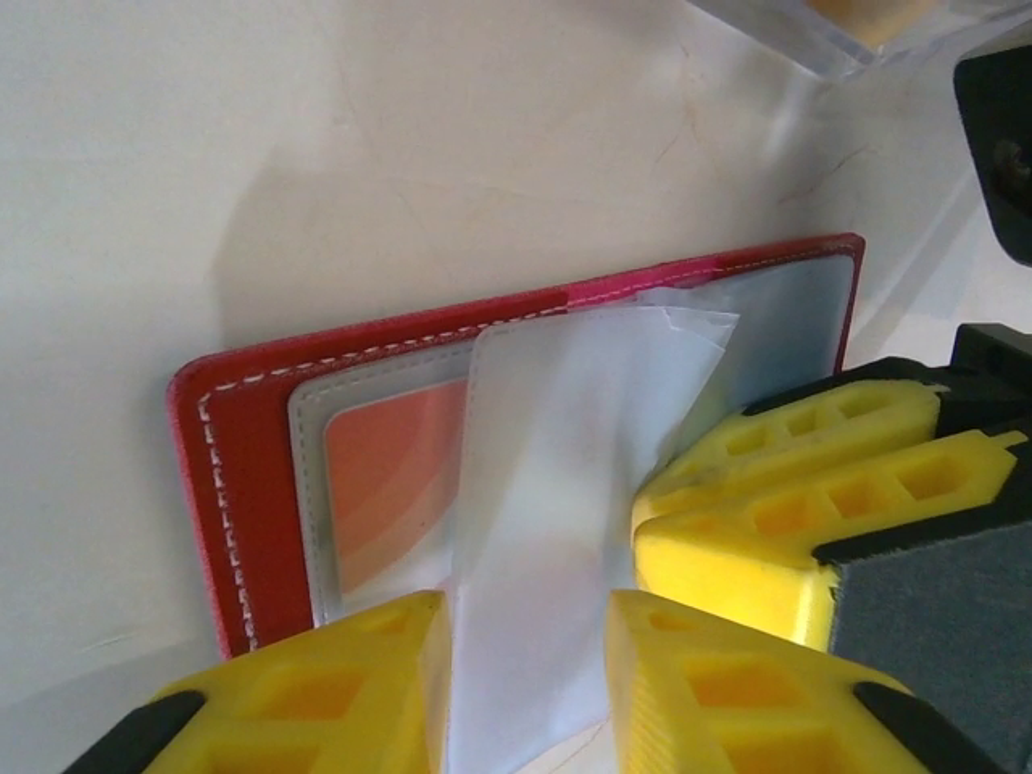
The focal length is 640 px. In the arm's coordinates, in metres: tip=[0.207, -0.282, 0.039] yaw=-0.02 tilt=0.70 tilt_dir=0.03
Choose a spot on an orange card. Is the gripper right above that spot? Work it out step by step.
Orange card: pixel (389, 486)
Going straight down, the gripper lands at: (463, 566)
Error right in the image ≈ -0.010 m
Error up in the image ≈ 0.021 m
Image right, in the arm's axes = (cos(yaw), sin(yaw)) = (cos(-0.02), sin(-0.02)) = (1.000, -0.020)
Image up, in the arm's axes = (-sin(yaw), cos(yaw)) = (0.020, 1.000)
Move = error right × image right + error up × image up = -0.010 × (1.000, -0.020) + 0.021 × (0.020, 1.000) = (-0.010, 0.021) m
Goal = tip + move = (0.207, -0.282) + (-0.010, 0.021) = (0.197, -0.261) m
Distance to move = √((-0.010)² + 0.021²) = 0.023 m
Lined up (within 0.02 m)? 0.023 ≥ 0.02, so no
